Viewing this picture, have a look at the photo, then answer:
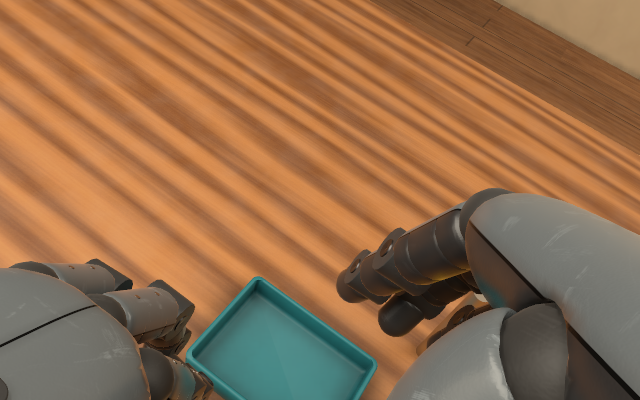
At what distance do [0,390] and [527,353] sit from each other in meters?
0.107

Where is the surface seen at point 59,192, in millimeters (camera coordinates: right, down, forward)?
(-281, -8, 553)

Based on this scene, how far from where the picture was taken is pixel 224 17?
0.830 meters

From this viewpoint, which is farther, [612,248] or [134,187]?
[134,187]

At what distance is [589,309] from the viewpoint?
0.243 ft

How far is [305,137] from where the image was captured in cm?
70.3

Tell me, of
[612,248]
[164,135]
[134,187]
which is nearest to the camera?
[612,248]

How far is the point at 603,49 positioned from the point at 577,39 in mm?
145

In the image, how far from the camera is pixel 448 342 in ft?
0.293

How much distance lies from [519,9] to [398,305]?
10.235 feet

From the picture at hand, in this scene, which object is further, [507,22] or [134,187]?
[507,22]

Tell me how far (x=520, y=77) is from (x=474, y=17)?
49.3cm

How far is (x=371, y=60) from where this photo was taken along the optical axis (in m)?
0.859

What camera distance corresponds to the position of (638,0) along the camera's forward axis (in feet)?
8.468

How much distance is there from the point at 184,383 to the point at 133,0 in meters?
0.770

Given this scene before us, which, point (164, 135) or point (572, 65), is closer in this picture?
point (164, 135)

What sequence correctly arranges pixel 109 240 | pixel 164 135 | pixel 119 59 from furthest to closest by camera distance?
1. pixel 119 59
2. pixel 164 135
3. pixel 109 240

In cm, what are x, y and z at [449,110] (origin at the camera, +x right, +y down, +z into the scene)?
(20.9, -14.4, 82.6)

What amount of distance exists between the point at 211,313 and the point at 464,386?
45.7 centimetres

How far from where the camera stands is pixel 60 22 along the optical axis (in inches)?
28.48

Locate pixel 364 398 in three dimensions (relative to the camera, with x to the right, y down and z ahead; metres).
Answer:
(0.043, 0.192, 0.496)

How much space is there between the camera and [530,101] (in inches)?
35.57

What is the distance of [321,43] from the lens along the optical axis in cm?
85.3
